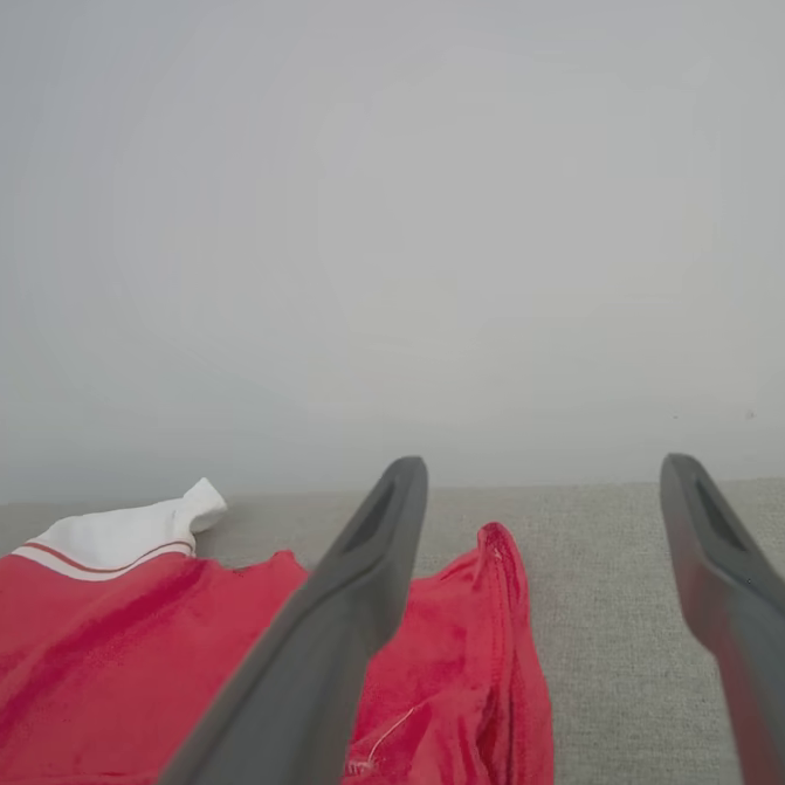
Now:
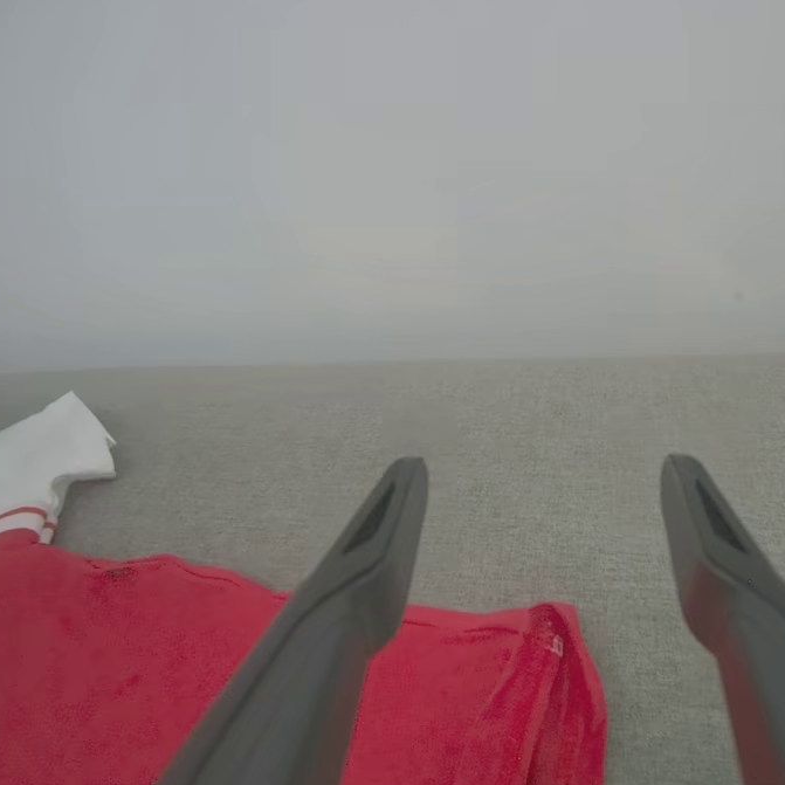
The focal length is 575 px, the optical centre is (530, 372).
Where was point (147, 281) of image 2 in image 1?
[172, 402]
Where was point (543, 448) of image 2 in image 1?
[558, 594]
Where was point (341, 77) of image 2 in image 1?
[364, 221]
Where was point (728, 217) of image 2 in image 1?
[733, 339]
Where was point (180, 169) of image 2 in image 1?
[211, 301]
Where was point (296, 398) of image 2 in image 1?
[312, 533]
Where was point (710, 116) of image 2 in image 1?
[711, 250]
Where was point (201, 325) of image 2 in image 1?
[221, 444]
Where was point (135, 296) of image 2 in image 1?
[158, 416]
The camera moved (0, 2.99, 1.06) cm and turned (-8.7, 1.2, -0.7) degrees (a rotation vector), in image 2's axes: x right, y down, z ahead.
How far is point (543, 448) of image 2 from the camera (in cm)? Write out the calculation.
Same point in image 1: (558, 594)
Lens distortion: small
With the camera's turn undone = (558, 594) rotated by (8.7, -1.2, 0.7) degrees = (543, 499)
Shift in y = 499 - 448 = 51 px
Pixels from centre = 499 - 372 = 127 px
Depth = (focal length × move down - pixels from centre × move ahead) / shift = (575 × 2.99 - 127 × 1.06) / 51 = (1719.25 - 134.62) / 51 = 1584.63 / 51 = 31.1 cm
